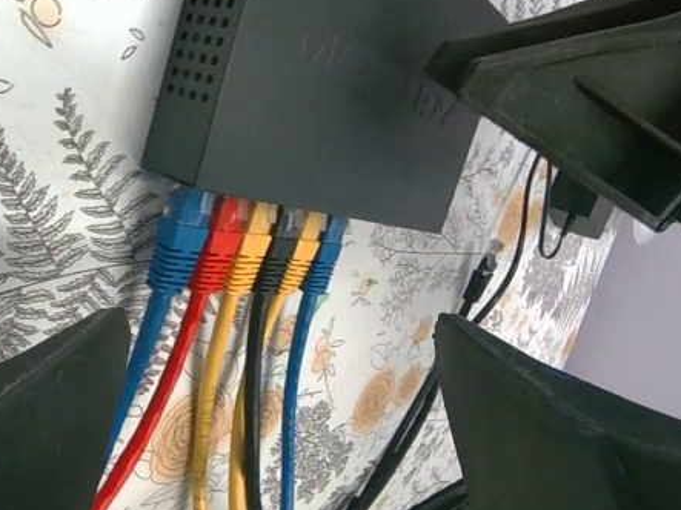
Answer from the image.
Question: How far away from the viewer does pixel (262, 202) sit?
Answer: 17.9 cm

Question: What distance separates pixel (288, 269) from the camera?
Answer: 21.6 cm

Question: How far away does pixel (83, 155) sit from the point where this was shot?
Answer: 15.5 cm

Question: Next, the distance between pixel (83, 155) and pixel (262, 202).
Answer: 5.2 cm

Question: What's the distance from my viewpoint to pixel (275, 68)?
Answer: 16.6 cm

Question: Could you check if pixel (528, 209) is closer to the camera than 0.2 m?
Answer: no

